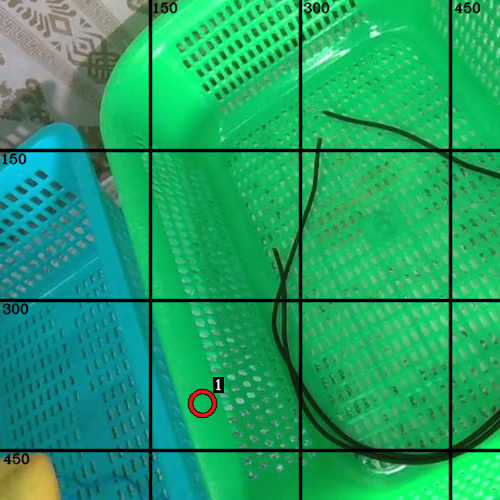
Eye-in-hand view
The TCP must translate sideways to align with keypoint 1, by 4.6 cm to the left.
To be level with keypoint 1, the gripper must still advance 13.0 cm.
